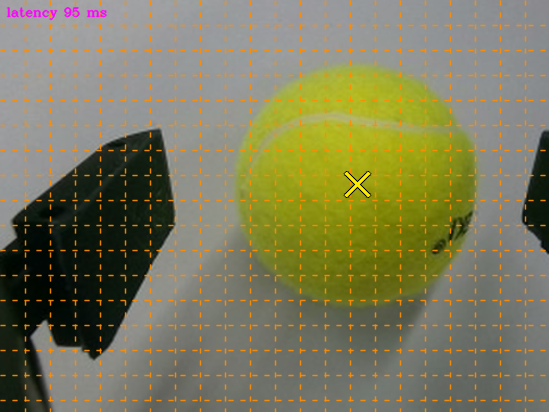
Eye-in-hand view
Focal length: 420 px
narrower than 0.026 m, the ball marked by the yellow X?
Nope.
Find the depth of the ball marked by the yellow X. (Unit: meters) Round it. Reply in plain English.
The camera depth at the ball marked by the yellow X is 0.09 m.
